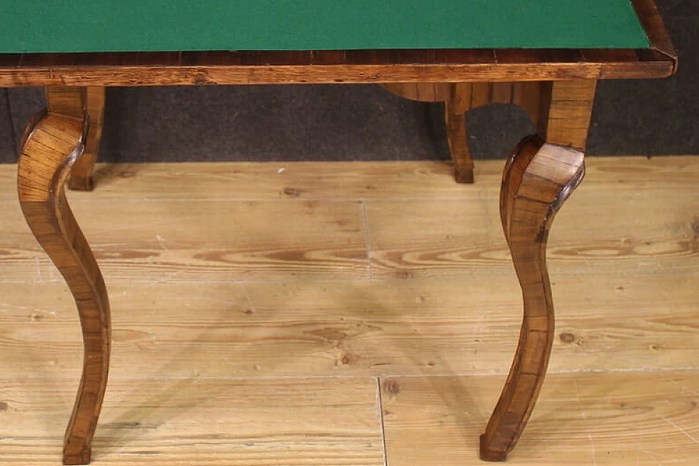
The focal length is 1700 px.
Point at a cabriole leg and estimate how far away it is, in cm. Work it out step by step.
Pixel: (527, 248)
Endpoints: (502, 459), (562, 83)
Span in pixels = √((562 − 502)² + (459 − 83)²) = 381 px
Real span ≈ 42.5 cm
Distance from the camera = focal length × real span / span in pixels = 1700 × 42.5 / 381 = 189.6 cm
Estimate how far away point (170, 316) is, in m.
2.44
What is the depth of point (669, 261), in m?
2.52
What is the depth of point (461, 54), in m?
1.70
